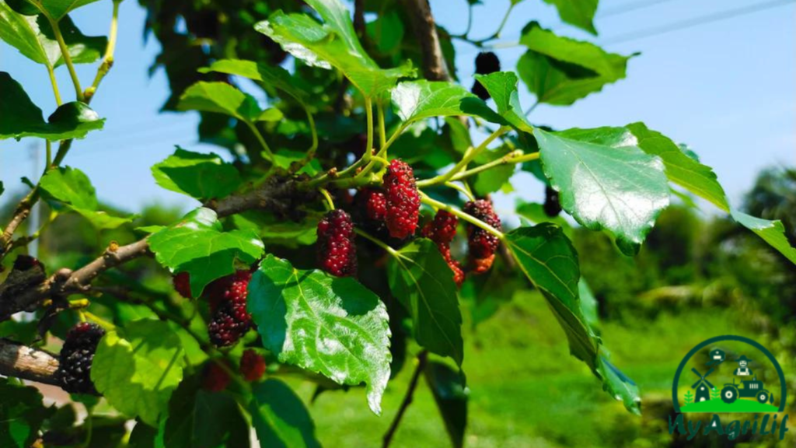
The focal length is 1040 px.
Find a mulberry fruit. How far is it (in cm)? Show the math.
Location: (401, 199)
Edges: (399, 159), (403, 238)
Size in the image = sqrt((403 - 399)^2 + (238 - 159)^2) = 79 px
True size: about 2.5 cm
Depth = focal length * true size / size in the image = 1040 * 2.5 / 79 = 32.9 cm
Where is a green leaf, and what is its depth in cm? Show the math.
Location: (567, 302)
Edges: (526, 228), (634, 413)
Size in the image = sqrt((634 - 526)^2 + (413 - 228)^2) = 214 px
True size: about 7.0 cm
Depth = focal length * true size / size in the image = 1040 * 7.0 / 214 = 34.0 cm
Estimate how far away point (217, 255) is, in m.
0.306
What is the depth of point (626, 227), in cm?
29.4
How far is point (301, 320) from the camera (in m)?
0.308
